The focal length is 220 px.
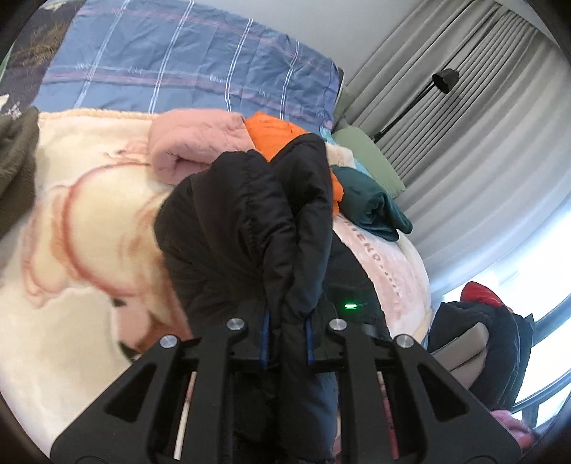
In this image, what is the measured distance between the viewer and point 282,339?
8.7 centimetres

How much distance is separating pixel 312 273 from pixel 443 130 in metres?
1.322

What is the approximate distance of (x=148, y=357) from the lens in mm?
54

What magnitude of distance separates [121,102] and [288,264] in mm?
860

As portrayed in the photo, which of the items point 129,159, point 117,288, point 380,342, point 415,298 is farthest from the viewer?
point 415,298

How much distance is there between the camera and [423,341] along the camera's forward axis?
1.673 ft

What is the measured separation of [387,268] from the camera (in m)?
0.533

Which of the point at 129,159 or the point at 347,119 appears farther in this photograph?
the point at 347,119

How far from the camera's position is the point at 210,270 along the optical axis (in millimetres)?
137

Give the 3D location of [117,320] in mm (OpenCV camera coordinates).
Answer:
(-211, 117, 192)

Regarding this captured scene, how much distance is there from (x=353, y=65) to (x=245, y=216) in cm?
170.0

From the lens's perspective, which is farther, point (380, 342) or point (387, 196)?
point (387, 196)

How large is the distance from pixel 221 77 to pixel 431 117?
45.29 inches

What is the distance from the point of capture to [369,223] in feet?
1.942

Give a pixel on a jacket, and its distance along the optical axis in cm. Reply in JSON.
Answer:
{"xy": [250, 221], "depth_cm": 11.4}

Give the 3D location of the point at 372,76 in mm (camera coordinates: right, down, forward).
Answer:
(640, -1115, 1247)

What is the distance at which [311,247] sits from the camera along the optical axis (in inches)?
4.15

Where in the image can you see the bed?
(71, 221)

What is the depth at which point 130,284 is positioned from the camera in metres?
0.229
